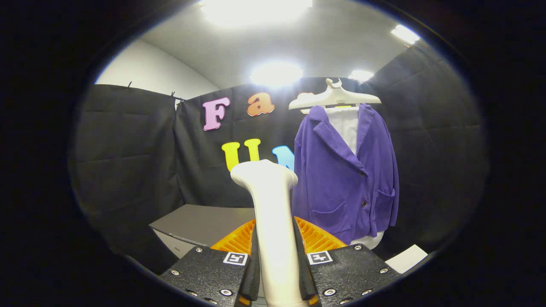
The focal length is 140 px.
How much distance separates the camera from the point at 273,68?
2232 mm

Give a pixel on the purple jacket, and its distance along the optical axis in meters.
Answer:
[346,175], 0.407 meters

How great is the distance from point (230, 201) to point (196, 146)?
0.579m

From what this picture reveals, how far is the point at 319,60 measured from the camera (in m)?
1.941

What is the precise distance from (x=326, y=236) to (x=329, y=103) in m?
0.494

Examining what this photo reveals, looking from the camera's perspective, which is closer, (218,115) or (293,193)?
(293,193)

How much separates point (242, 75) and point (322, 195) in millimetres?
3002

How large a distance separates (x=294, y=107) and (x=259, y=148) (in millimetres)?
624

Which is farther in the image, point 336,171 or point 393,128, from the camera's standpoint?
point 393,128

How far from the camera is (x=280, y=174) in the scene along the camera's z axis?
164 mm

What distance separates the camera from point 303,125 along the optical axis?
1.509 ft

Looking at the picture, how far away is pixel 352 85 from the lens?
1110 mm

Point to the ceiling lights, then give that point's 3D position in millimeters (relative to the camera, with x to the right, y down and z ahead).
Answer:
(276, 73), at (0, -2087, 2453)

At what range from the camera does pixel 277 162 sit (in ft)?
3.424

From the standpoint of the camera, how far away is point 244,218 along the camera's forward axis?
0.476m

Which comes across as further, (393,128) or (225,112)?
(225,112)

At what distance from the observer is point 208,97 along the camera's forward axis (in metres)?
1.048

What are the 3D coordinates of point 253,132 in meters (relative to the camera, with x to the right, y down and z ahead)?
(-0.182, -0.233, 1.056)

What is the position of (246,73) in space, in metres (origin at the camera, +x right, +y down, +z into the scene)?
(-0.616, -2.013, 2.333)
